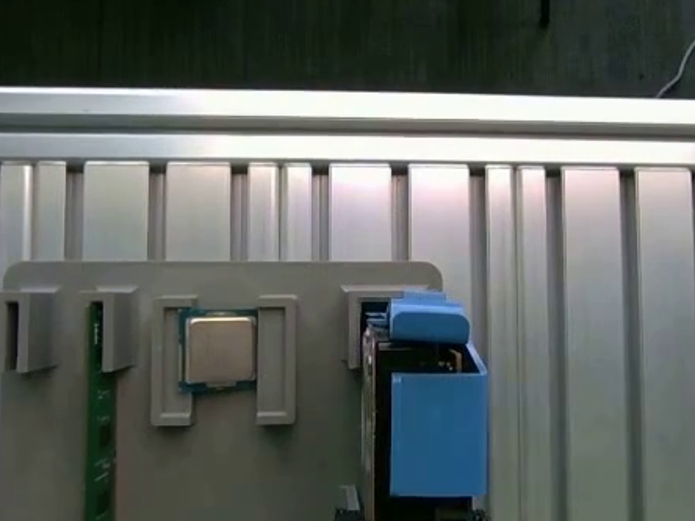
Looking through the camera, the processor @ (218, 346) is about 28.3 centimeters away.
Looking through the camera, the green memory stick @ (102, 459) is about 27.5 centimeters away.
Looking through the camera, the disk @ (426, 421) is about 12.3 centimeters away.
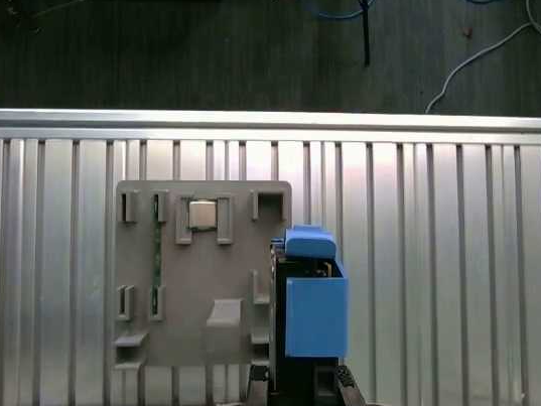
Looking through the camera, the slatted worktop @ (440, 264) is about 49.2 centimeters away.
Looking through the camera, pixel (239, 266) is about 47.0 centimeters away.
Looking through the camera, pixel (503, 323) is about 49.1 centimeters away.
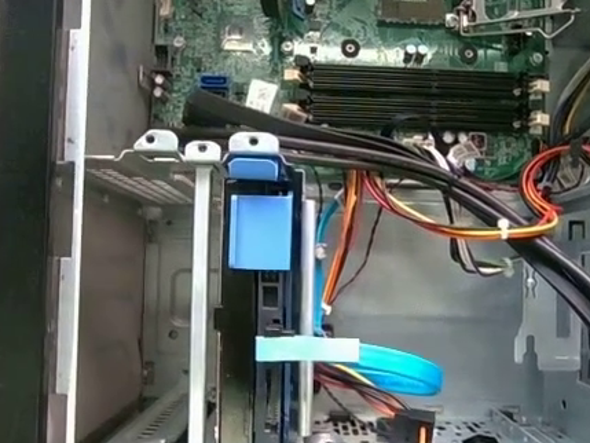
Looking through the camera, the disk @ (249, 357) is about 19.3 centimeters away.
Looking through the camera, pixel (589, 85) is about 33.2 centimeters away.
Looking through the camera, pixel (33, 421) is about 17.2 centimeters away.
